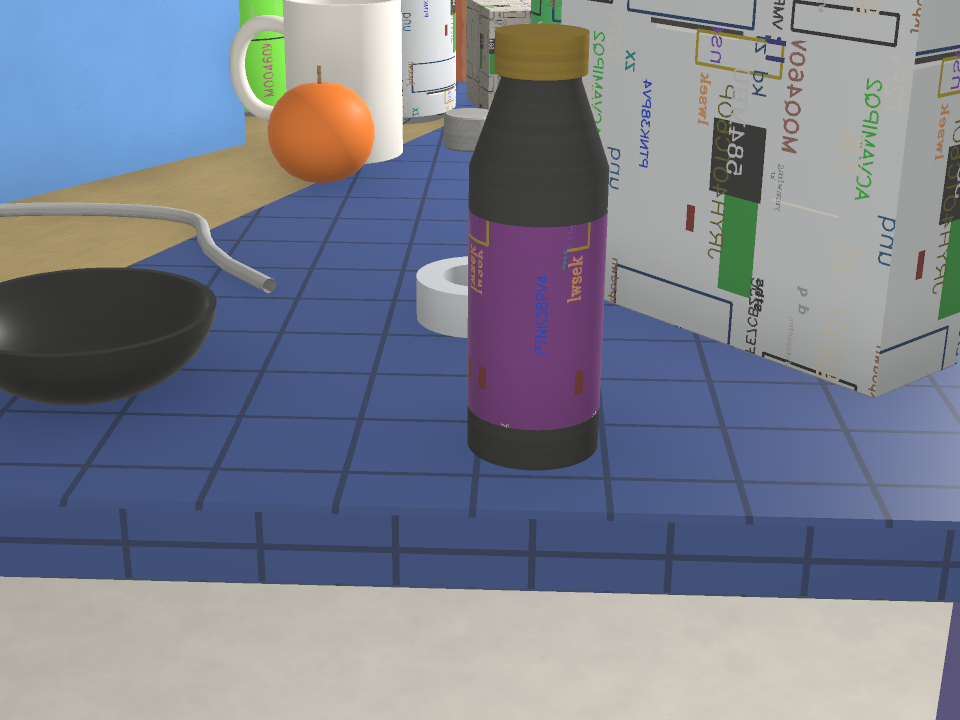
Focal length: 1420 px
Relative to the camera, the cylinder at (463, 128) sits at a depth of 36 in.
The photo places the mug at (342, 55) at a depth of 33 in.
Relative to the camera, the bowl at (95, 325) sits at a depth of 23 in.
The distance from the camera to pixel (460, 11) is 168 in.
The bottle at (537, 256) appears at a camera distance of 18 in.
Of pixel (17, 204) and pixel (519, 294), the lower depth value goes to pixel (519, 294).
